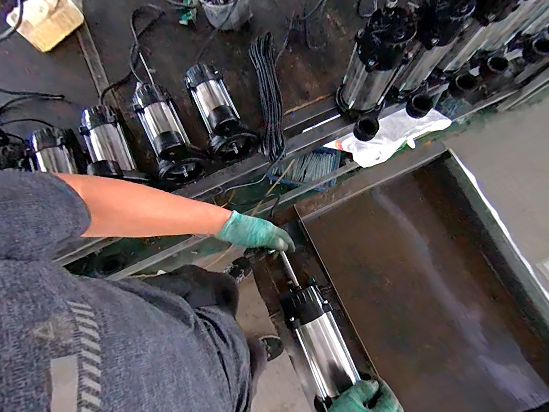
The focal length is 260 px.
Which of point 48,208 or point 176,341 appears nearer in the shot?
point 48,208

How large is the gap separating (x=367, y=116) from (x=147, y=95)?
1.724 ft

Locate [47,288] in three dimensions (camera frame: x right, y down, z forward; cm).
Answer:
(-20.2, 7.3, 23.0)

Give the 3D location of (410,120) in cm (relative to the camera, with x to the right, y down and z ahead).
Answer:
(52.0, -32.7, 98.6)

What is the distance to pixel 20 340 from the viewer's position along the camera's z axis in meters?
0.185

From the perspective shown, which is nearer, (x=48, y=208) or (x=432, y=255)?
(x=48, y=208)

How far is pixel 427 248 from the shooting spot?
2.357 ft

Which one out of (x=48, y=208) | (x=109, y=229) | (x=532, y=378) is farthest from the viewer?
(x=532, y=378)

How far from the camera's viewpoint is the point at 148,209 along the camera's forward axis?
1.368 feet

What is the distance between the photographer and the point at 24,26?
2.174 ft

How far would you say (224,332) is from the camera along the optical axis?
0.435 metres

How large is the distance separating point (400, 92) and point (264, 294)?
60.6 centimetres

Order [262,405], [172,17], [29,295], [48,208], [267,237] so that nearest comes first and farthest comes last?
[29,295], [48,208], [267,237], [172,17], [262,405]

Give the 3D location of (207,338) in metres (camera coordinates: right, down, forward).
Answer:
(-0.097, 0.192, 0.375)

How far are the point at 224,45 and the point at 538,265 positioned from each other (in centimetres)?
184.1

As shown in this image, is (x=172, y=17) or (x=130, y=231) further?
(x=172, y=17)

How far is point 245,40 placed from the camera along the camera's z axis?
0.788 metres

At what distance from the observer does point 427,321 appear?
72.3cm

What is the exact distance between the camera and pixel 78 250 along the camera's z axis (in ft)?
1.970

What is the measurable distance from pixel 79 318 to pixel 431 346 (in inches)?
32.60

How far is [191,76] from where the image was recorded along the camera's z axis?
623 mm

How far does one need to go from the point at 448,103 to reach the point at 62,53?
5.869ft

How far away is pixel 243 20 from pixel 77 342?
83.0 centimetres
